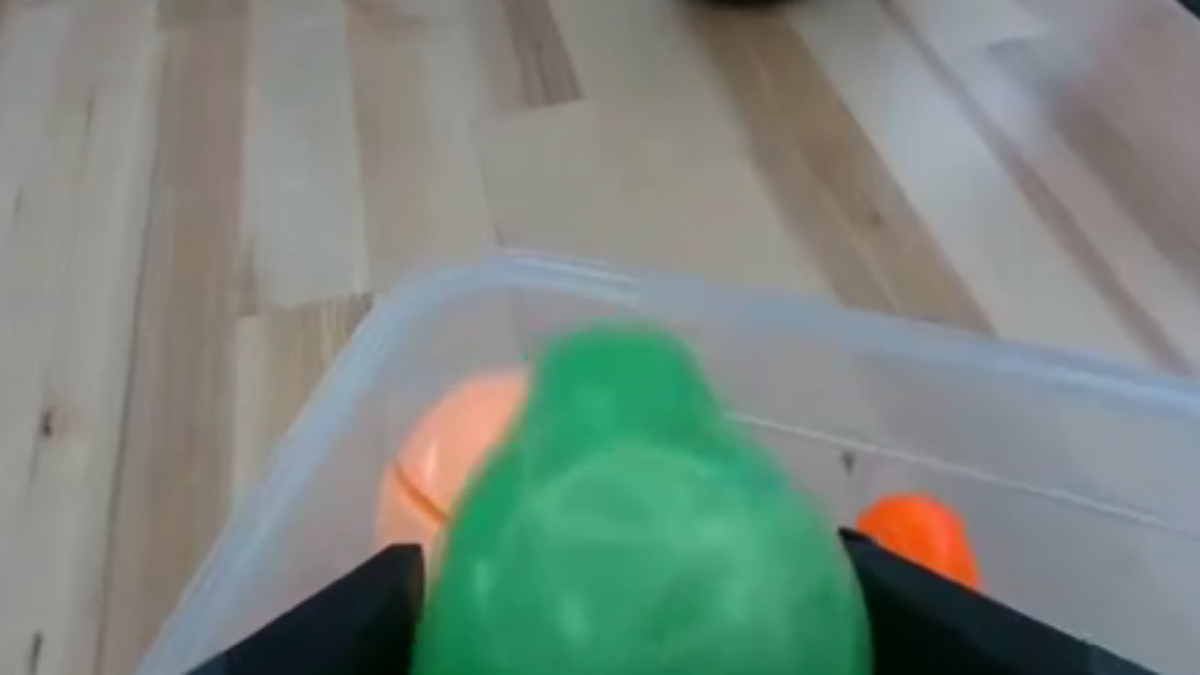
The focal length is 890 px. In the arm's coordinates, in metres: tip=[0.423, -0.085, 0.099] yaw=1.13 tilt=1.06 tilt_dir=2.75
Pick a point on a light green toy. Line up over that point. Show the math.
Light green toy: at (641, 662)
Spot straight below the gripper: (618, 579)
Offset right in the image ≈ 0.001 m
Offset up in the image ≈ -0.025 m
Image right, in the arm's axes = (cos(yaw), sin(yaw)) = (cos(1.13), sin(1.13)) = (0.427, 0.904)
Image up, in the arm's axes = (-sin(yaw), cos(yaw)) = (-0.904, 0.427)
Move = offset right × image right + offset up × image up = 0.001 × (0.427, 0.904) + (-0.025) × (-0.904, 0.427) = (0.023, -0.010) m
Goal = tip + move = (0.423, -0.085) + (0.023, -0.010) = (0.446, -0.095) m
Distance to move = √(0.023² + (-0.010)²) = 0.025 m
Already lined up (within 0.02 m)? 0.025 ≥ 0.02, so no
